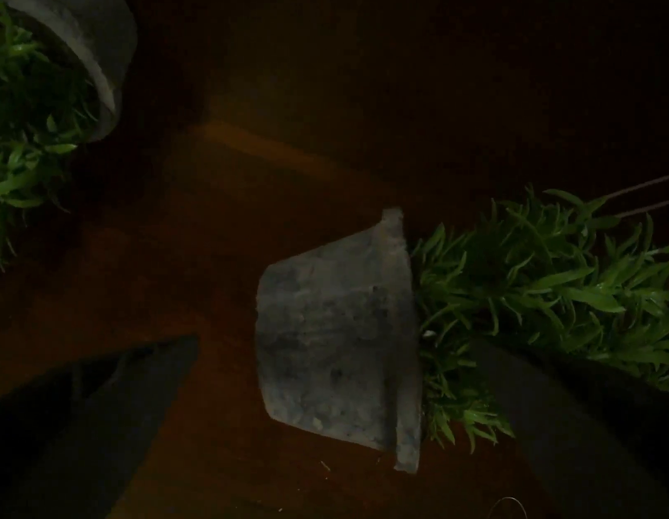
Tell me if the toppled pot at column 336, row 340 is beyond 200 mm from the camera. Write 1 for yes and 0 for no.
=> 0
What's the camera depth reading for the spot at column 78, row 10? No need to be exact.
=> Around 162 mm.
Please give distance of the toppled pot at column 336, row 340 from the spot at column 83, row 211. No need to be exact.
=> Around 166 mm.
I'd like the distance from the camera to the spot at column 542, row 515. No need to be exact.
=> Around 191 mm.
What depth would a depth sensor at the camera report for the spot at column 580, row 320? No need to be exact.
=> Around 131 mm.
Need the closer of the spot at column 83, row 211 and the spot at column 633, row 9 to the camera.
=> The spot at column 633, row 9.
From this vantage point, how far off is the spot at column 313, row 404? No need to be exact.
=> Around 134 mm.
